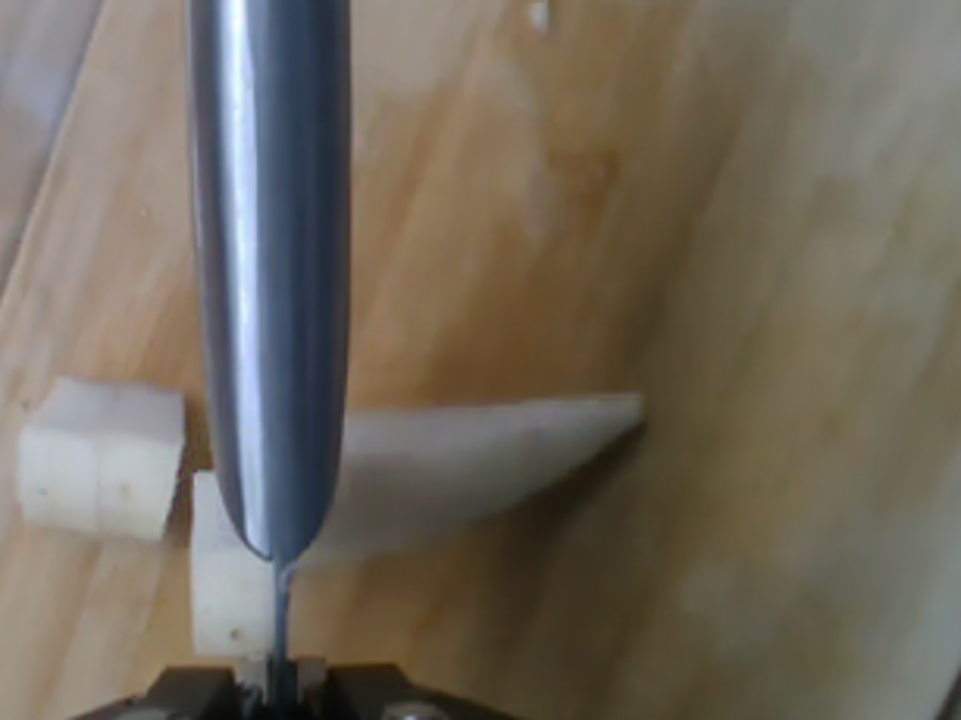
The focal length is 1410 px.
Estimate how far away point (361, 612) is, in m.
0.329
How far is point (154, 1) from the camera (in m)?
0.307
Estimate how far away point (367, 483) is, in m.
0.309
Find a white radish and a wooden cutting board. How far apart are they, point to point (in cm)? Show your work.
White radish: at (104, 430), depth ≈ 29.5 cm
Wooden cutting board: at (787, 139), depth ≈ 30.9 cm
Gap across the image ≈ 16.0 cm
Depth gap = 30.9 - 29.5 = 1.4 cm
Distance = √(gap across the image² + depth gap²) = √(16.0² + 1.4²) = 16.1 cm
